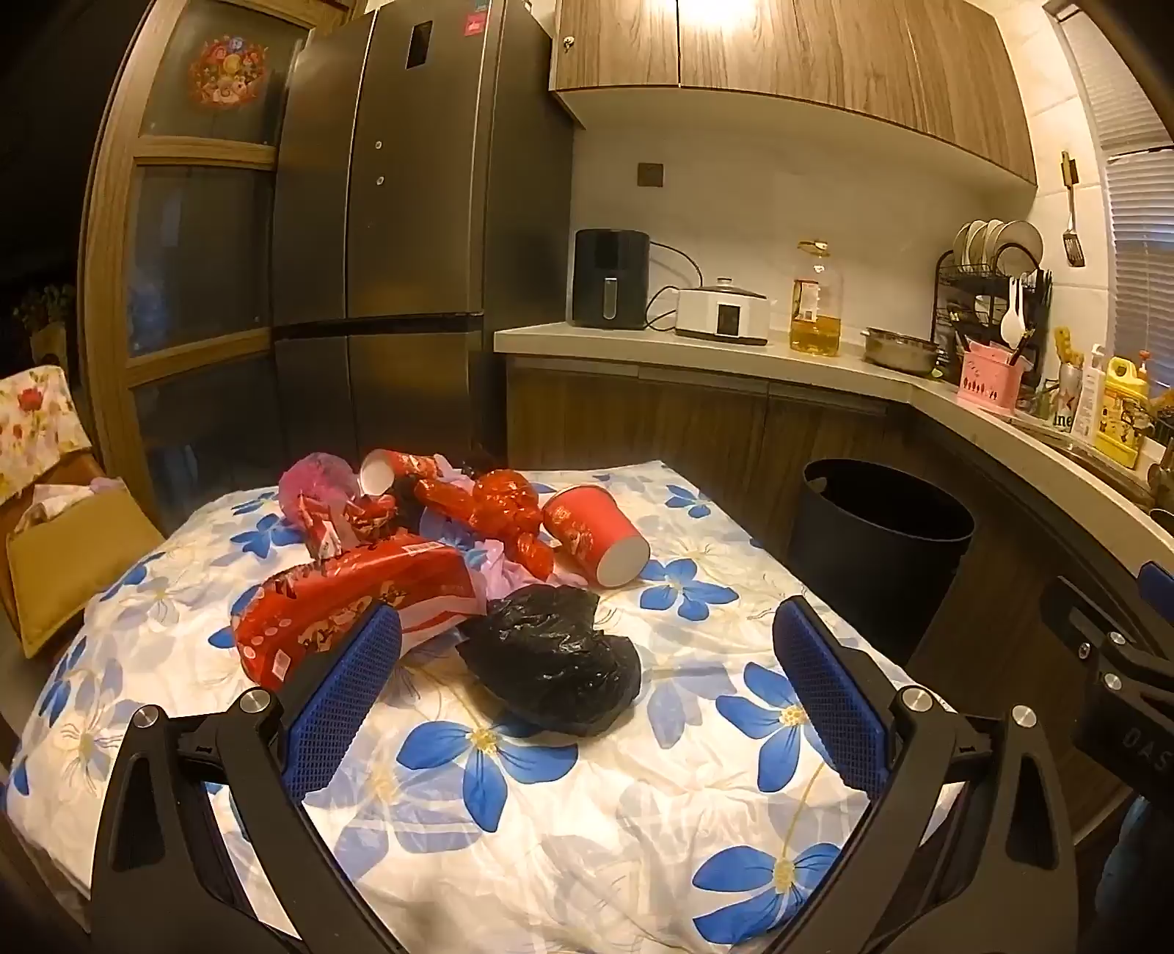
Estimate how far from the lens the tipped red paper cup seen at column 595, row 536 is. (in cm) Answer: roughly 36.7 cm
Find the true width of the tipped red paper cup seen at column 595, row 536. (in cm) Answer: roughly 6.0 cm
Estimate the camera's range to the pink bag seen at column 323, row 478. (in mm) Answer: roughly 381 mm
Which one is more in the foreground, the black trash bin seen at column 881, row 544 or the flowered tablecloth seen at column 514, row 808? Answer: the flowered tablecloth
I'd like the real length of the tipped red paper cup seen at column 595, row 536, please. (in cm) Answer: roughly 10.0 cm
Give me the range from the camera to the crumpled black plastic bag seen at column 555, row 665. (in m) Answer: roughly 0.235 m
